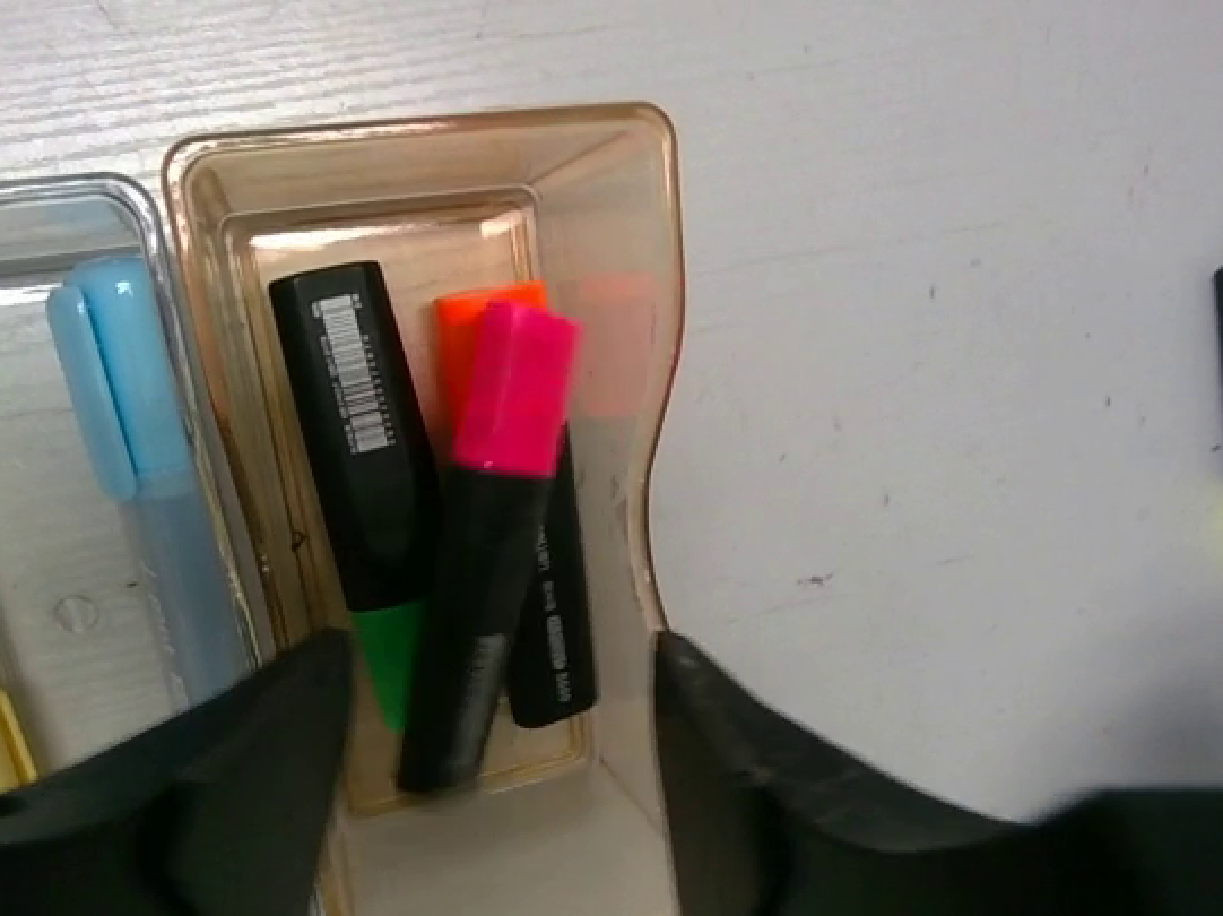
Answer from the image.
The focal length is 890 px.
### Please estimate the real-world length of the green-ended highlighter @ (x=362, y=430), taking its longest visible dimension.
Judging from the image, the green-ended highlighter @ (x=362, y=430) is about 80 mm long.

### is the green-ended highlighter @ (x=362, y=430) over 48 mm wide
no

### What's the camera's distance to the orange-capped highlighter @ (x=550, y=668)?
By my estimate, the orange-capped highlighter @ (x=550, y=668) is 215 mm from the camera.

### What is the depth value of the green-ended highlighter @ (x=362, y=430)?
The distance from the camera to the green-ended highlighter @ (x=362, y=430) is 187 mm.

